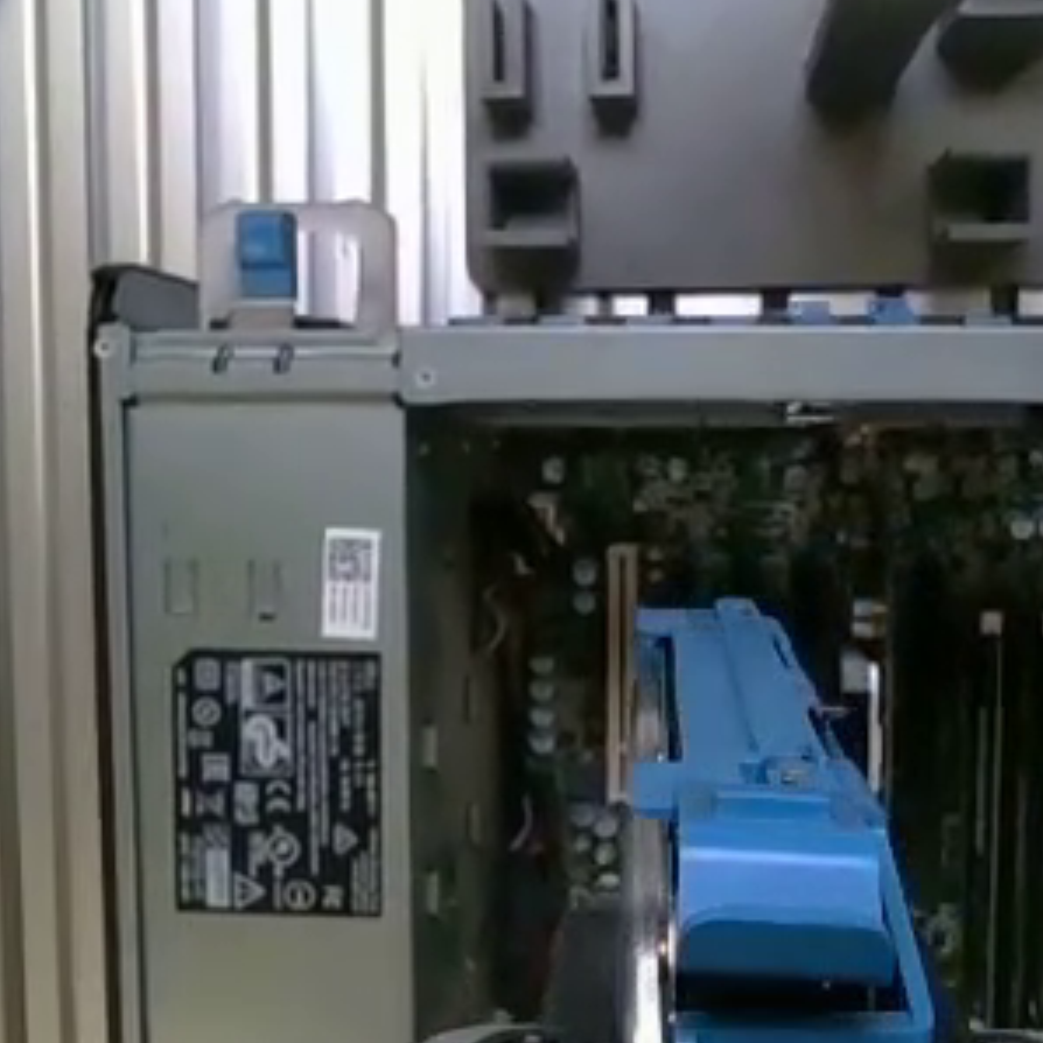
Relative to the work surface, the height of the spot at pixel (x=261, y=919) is 0.166 metres.
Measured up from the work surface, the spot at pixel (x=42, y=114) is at 0.000 metres.
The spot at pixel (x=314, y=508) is 0.167 metres above the work surface.
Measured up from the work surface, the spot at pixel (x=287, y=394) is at 0.169 metres.
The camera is 0.485 metres above the work surface.
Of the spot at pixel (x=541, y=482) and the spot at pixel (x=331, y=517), the spot at pixel (x=541, y=482) is lower.
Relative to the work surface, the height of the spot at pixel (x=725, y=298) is 0.000 metres.
